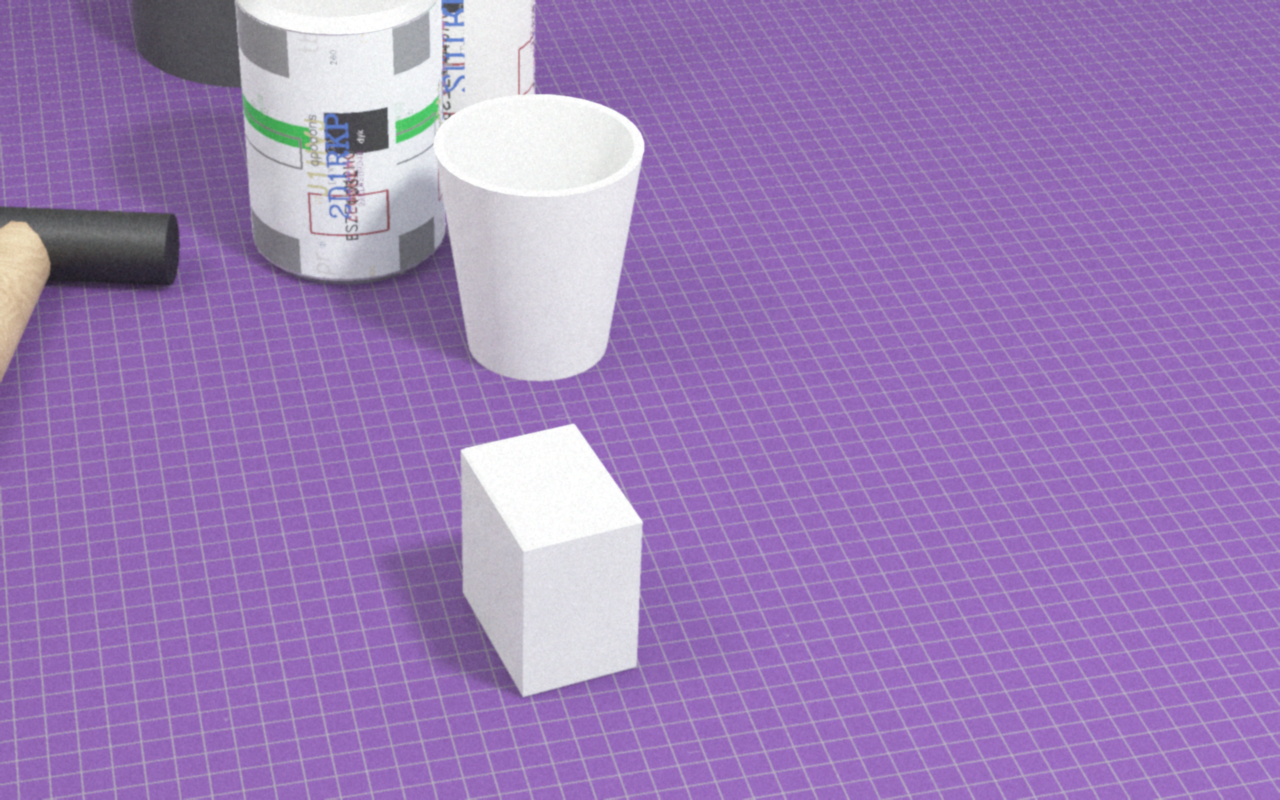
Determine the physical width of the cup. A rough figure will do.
Around 63 millimetres across.
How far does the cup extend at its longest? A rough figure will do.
Estimated 101 millimetres.
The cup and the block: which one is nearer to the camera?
I'd say the block.
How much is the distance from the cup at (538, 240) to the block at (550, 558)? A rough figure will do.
Just about 156 millimetres.
